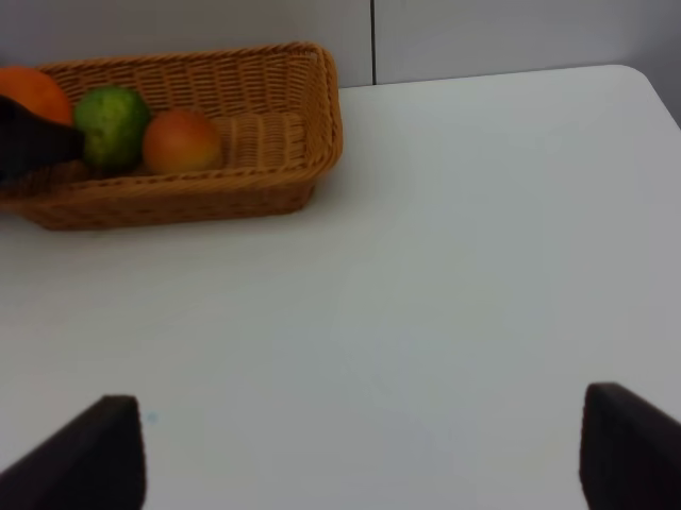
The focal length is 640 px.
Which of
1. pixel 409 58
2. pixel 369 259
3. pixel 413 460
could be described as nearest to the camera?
pixel 413 460

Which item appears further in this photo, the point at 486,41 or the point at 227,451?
the point at 486,41

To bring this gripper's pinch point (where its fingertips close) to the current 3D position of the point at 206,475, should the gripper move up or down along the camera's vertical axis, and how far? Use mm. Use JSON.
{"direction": "down", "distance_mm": 96}

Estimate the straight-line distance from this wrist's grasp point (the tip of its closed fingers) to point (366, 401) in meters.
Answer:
0.287

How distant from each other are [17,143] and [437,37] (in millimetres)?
365

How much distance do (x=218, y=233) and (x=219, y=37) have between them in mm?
187

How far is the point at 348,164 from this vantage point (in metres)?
0.559

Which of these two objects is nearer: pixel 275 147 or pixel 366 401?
pixel 366 401

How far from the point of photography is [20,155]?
0.418 m

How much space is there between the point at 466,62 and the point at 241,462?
42.1 cm

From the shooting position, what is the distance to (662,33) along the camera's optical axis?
0.588m

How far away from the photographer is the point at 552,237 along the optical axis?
1.569 feet

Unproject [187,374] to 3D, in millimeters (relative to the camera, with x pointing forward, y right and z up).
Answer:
(427, -100, -77)

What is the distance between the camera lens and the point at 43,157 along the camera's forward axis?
44.4 cm

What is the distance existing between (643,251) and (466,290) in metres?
0.130

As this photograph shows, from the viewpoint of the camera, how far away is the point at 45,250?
1.713 ft

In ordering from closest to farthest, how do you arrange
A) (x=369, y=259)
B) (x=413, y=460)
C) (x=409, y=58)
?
(x=413, y=460), (x=369, y=259), (x=409, y=58)

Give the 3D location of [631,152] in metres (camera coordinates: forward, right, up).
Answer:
(0.534, 0.241, 0.088)

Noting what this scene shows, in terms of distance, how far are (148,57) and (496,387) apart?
0.391m

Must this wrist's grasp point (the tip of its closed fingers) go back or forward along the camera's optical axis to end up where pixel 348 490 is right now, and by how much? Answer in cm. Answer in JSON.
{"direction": "forward", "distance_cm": 24.4}

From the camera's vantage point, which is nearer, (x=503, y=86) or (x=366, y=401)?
(x=366, y=401)

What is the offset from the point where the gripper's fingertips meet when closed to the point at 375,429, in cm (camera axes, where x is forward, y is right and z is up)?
(26.8, 1.7, -7.2)

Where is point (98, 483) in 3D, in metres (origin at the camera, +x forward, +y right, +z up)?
(0.108, -0.040, -0.037)

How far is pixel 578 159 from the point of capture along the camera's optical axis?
1.750 ft

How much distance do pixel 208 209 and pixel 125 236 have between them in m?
0.074

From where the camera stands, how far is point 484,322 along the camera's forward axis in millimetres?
432

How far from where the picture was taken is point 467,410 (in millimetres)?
390
